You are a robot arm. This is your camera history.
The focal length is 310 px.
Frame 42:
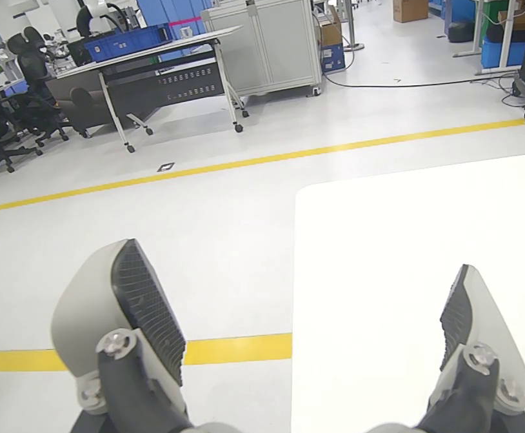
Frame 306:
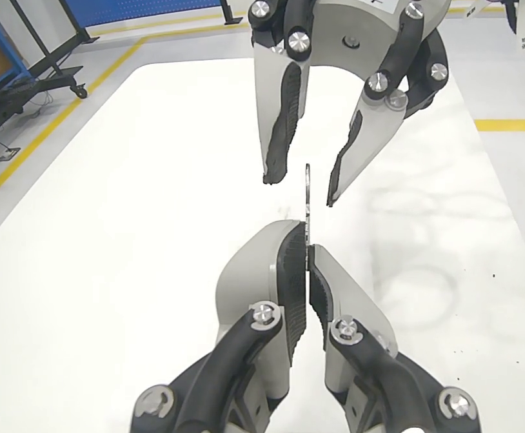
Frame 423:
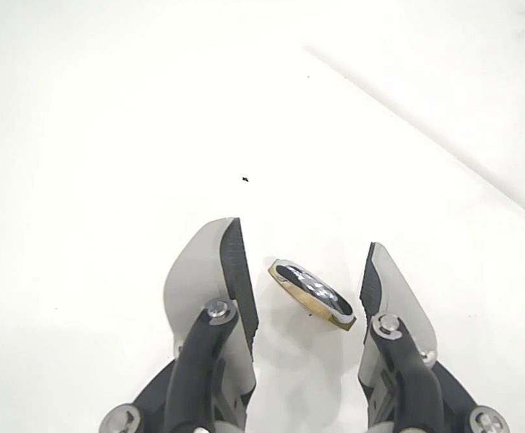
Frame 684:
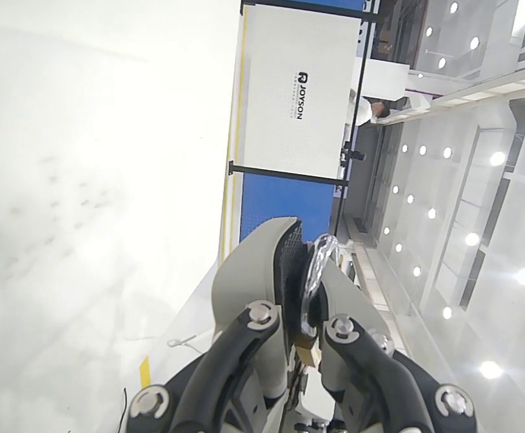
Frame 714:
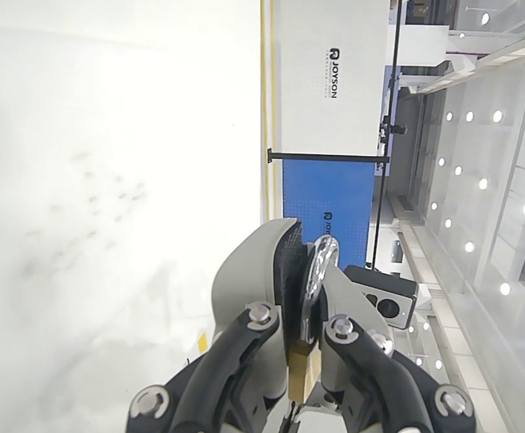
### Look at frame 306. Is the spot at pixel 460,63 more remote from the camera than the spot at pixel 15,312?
Yes.

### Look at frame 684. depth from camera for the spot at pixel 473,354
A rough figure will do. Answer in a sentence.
From the lens, the spot at pixel 473,354 is about 665 cm away.

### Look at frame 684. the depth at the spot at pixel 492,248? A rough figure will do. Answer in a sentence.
The spot at pixel 492,248 appears at a camera distance of 689 cm.

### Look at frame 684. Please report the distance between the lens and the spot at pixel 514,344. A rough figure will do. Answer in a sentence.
The depth at the spot at pixel 514,344 is 571 cm.

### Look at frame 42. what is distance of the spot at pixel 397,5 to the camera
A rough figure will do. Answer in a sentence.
Seen from the camera, the spot at pixel 397,5 lies at a depth of 558 cm.

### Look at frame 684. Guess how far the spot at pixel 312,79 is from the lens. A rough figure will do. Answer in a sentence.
The depth at the spot at pixel 312,79 is 300 cm.

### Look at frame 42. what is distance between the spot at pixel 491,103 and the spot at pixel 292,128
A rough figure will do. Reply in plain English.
Straight-line distance, the spot at pixel 491,103 to the spot at pixel 292,128: 154 cm.

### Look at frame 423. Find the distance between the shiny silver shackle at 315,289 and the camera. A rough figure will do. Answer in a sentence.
The shiny silver shackle at 315,289 has a depth from the camera of 13 cm.

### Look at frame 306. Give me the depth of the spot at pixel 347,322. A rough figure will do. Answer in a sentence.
In camera coordinates, the spot at pixel 347,322 has a depth of 8 cm.

